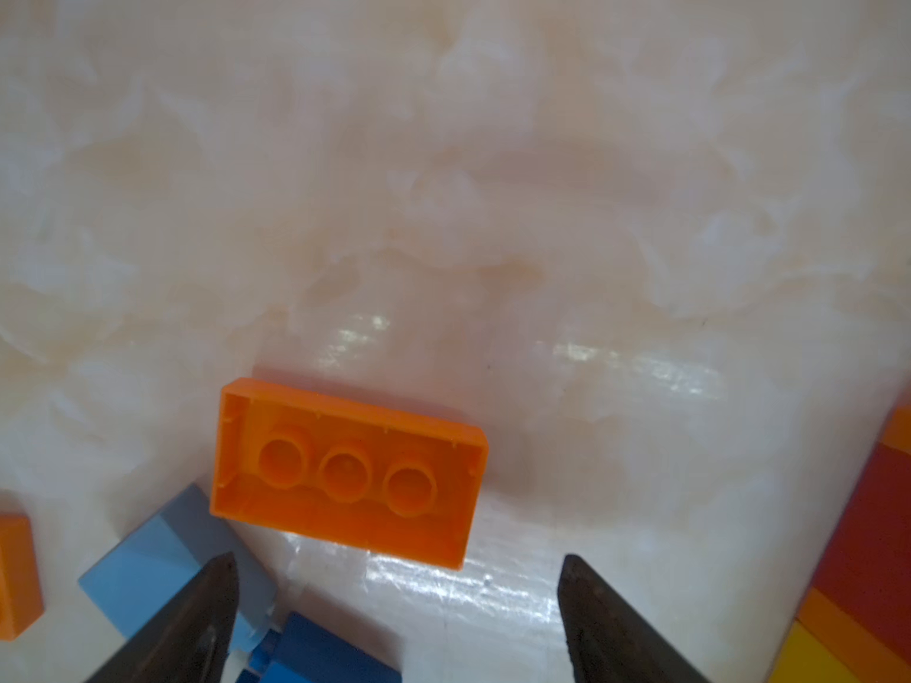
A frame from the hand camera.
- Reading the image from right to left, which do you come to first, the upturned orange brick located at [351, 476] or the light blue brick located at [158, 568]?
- the upturned orange brick
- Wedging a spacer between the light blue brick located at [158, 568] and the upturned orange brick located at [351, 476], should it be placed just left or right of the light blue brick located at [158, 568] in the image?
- right
